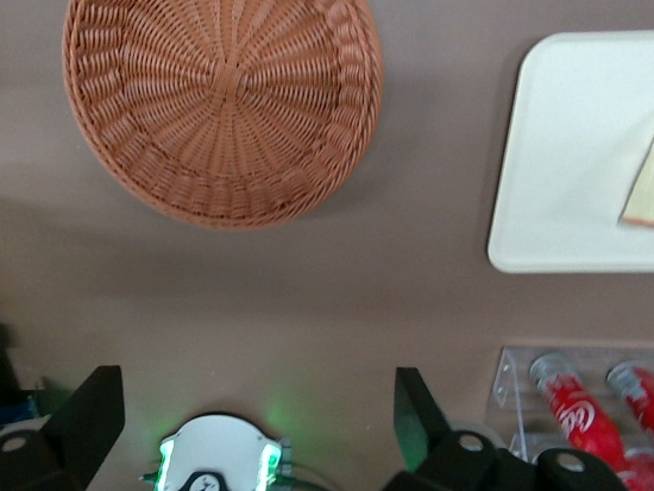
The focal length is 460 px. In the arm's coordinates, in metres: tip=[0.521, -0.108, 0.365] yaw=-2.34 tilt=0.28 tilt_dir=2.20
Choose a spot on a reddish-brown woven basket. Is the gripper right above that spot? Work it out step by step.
Reddish-brown woven basket: at (224, 74)
Where the gripper would land: (299, 130)
Gap right in the image ≈ -0.075 m
Gap up in the image ≈ 0.057 m
Image right, in the arm's axes = (cos(yaw), sin(yaw)) = (cos(-2.34), sin(-2.34)) = (-0.696, -0.718)
Image up, in the arm's axes = (-sin(yaw), cos(yaw)) = (0.718, -0.696)
Move = gap right * image right + gap up * image up = -0.075 * (-0.696, -0.718) + 0.057 * (0.718, -0.696) = (0.093, 0.014) m
New position = tip + move = (0.521, -0.108) + (0.093, 0.014) = (0.614, -0.094) m
Distance to move = sqrt(0.093^2 + 0.014^2) = 0.094 m
Lined up (within 0.02 m)? 0.094 >= 0.02, so no
